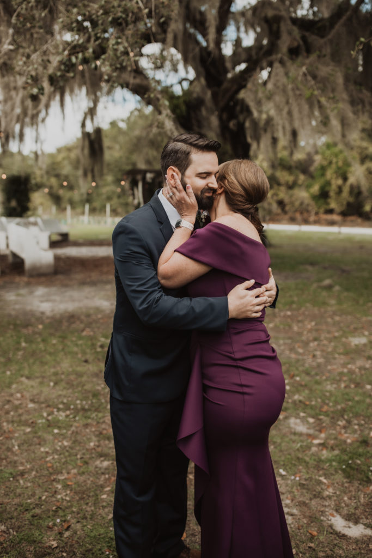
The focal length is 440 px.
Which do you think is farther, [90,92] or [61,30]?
[90,92]

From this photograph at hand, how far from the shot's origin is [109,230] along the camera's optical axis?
85.4 feet

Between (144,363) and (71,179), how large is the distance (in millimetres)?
43231

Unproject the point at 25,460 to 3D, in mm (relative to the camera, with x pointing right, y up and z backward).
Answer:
(-1187, -1342, -3250)

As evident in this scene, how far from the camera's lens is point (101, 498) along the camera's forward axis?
2883mm

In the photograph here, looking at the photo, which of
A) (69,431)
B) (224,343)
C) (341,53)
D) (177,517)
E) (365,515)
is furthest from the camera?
(341,53)

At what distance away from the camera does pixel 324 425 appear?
3830 mm

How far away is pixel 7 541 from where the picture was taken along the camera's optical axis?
2475 mm

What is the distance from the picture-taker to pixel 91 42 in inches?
212

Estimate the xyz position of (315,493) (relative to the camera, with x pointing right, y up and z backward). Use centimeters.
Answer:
(87, -144, -296)

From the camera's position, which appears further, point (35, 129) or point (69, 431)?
point (35, 129)

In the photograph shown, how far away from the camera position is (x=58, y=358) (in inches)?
204

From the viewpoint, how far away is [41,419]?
12.6 feet

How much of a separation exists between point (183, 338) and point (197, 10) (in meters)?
8.67

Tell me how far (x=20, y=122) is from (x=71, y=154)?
125 ft

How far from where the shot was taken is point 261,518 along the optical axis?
1864 mm

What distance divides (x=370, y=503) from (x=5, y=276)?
915 cm

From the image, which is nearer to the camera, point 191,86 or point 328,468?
point 328,468

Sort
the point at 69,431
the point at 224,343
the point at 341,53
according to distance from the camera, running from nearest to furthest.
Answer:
1. the point at 224,343
2. the point at 69,431
3. the point at 341,53

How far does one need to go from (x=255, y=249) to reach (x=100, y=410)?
2740 mm

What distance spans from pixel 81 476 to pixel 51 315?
4193 millimetres

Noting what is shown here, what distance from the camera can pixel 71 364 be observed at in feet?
16.5

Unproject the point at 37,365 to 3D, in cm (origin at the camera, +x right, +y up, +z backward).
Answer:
(-168, -98, -496)
